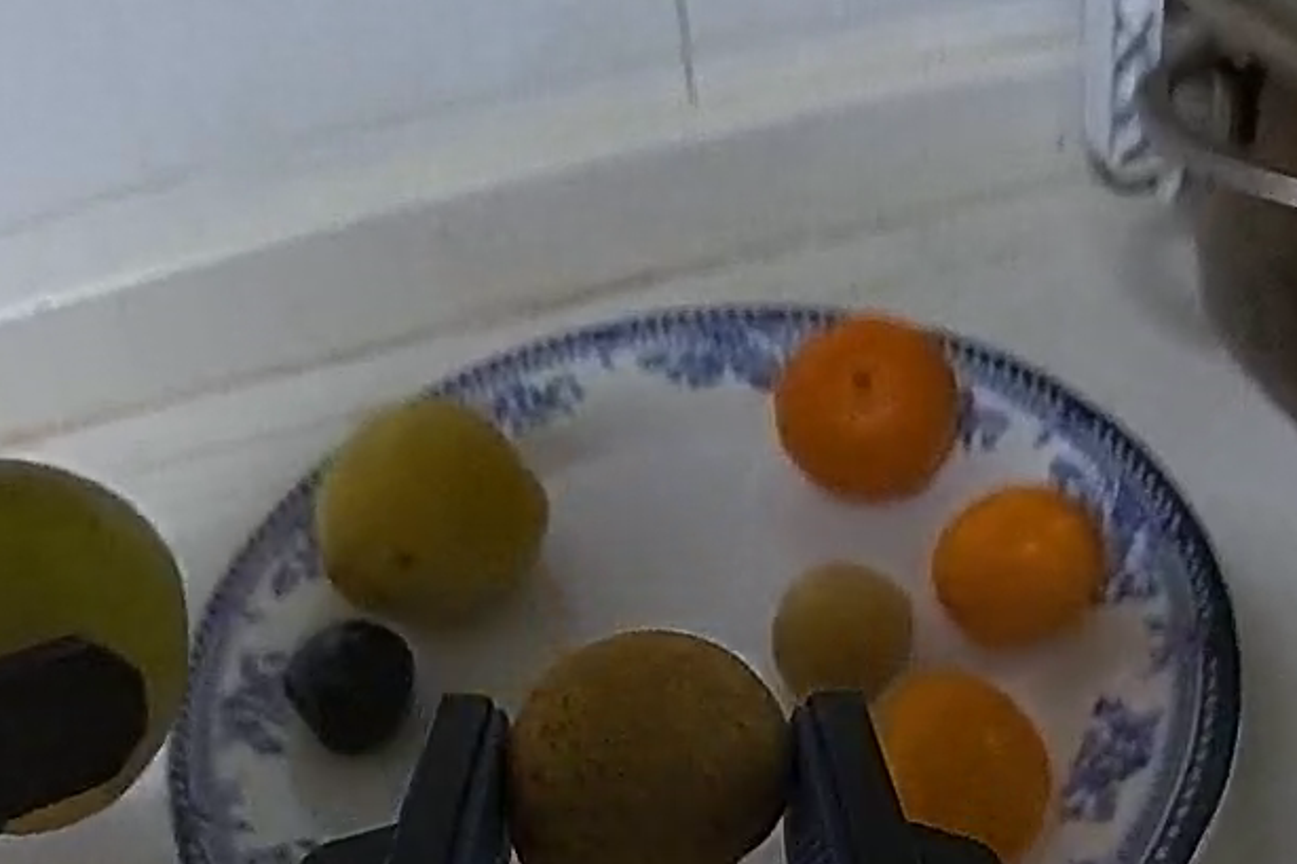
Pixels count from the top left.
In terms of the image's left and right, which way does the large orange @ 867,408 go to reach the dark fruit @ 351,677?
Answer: left
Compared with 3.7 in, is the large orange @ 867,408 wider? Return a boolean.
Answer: false
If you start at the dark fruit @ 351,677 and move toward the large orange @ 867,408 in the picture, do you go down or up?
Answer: up
